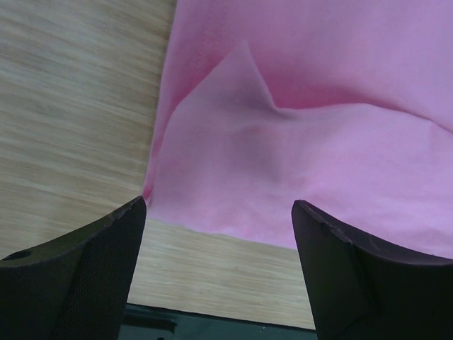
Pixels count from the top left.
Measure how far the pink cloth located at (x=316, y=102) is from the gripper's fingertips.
7.7 cm

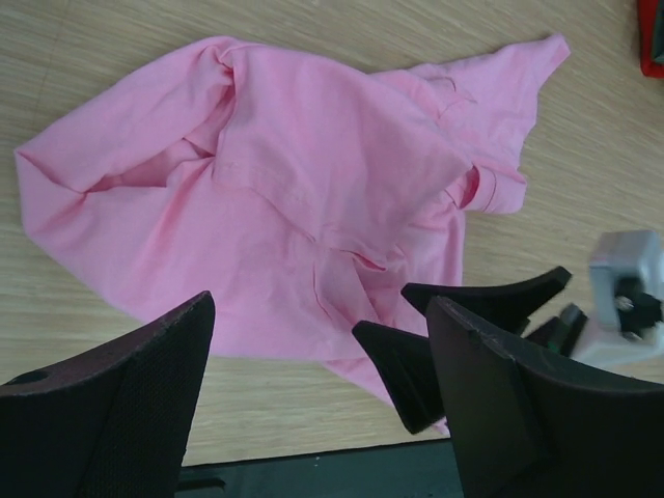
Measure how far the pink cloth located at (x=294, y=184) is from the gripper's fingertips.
15.1 cm

